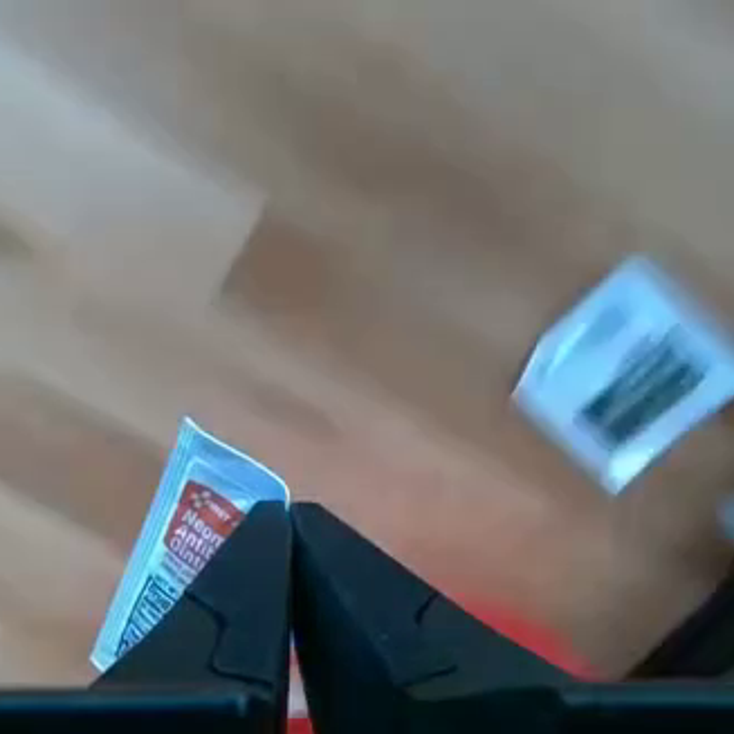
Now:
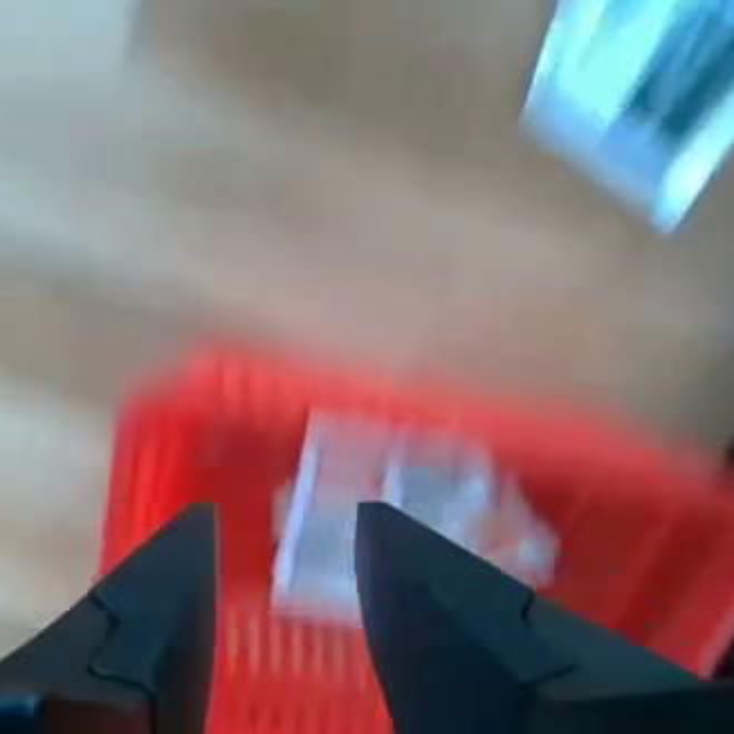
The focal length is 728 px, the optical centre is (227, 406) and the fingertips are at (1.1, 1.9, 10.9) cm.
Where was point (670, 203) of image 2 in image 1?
[615, 477]
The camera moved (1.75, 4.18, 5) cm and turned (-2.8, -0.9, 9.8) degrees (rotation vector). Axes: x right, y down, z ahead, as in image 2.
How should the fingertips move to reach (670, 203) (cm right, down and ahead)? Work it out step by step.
In image 1: (615, 477)
Lens distortion: small
Without the rotation = (615, 477) rotated by (2.8, 0.9, -9.8) degrees = (633, 373)
Parallax in y = 373 − 203 = 170 px
Pixels from centre = 373 − 406 = -33 px
Depth = (focal length × move down − pixels from centre × move ahead) ÷ parallax = (728 × 4.18 − (-33) × 5) ÷ 170 = (3043.04 − (-165)) ÷ 170 = 3208.04 ÷ 170 = 18.9 cm
Right of the camera ≈ 11.7 cm
Down from the camera ≈ -5.3 cm
Offset = (right, down, depth) − fingertips = (11.7, -5.3, 18.9) − (1.1, 1.9, 10.9) = (10.6, -7.2, 8.0) cm
Between the fingers? no
